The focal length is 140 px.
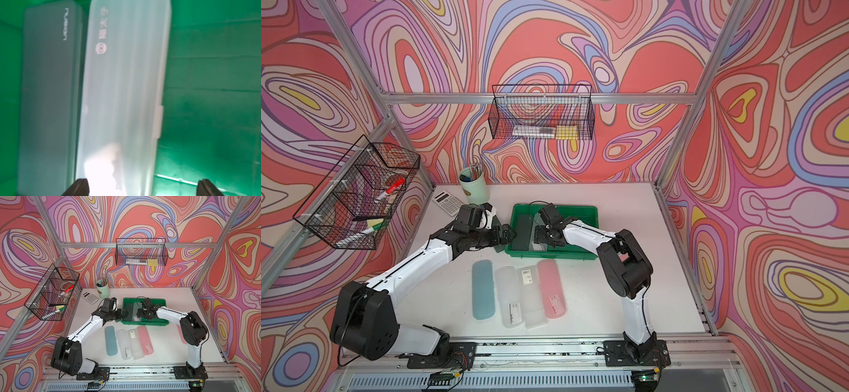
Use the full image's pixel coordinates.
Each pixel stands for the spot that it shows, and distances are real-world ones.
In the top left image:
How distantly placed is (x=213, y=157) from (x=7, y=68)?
227mm

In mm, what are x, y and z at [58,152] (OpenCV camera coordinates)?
(-72, 52, 152)

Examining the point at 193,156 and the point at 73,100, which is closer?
the point at 193,156

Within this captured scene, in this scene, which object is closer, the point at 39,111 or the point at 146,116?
the point at 146,116

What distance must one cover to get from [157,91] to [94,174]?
0.094m

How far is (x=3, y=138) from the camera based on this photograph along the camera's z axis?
17.0 cm

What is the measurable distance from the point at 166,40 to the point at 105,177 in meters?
0.125

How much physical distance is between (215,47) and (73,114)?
144 mm

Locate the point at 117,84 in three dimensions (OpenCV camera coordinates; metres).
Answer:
(-0.011, -0.011, 0.131)

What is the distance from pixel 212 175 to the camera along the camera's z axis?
112 millimetres

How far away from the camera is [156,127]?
0.117 metres

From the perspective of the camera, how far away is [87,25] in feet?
0.505

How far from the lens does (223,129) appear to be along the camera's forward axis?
0.364 ft

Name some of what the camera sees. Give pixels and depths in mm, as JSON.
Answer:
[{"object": "dark green pencil case", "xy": [49, 100], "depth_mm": 157}, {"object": "translucent white pencil case", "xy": [122, 89], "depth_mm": 129}]

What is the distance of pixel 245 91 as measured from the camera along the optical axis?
10.6cm

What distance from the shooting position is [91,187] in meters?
0.137

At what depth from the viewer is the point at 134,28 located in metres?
0.128

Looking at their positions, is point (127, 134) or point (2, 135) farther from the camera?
point (2, 135)
